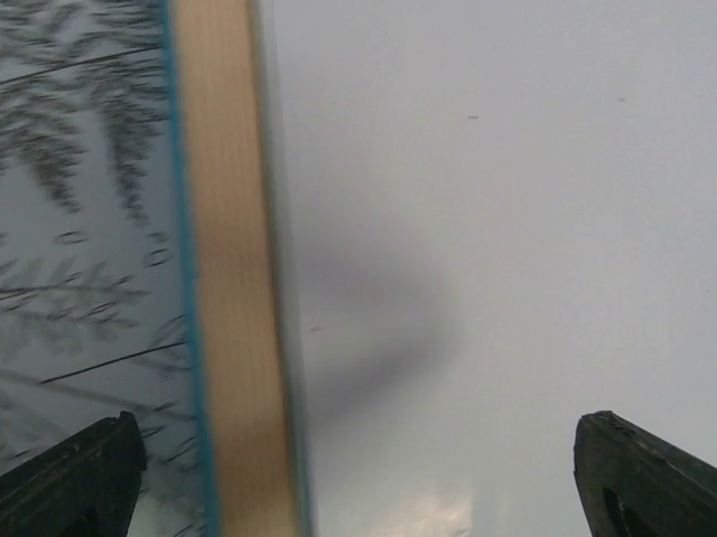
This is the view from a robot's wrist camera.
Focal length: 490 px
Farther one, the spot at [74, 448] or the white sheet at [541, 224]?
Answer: I think the white sheet at [541, 224].
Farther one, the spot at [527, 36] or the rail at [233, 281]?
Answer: I think the spot at [527, 36].
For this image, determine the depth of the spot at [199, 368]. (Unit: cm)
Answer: Depth: 10.3cm.
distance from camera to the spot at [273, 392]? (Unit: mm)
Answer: 106mm, roughly.
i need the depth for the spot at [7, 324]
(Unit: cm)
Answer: It's about 8.9cm away.
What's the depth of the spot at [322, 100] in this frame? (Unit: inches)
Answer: The camera is 4.7in from the spot at [322, 100].
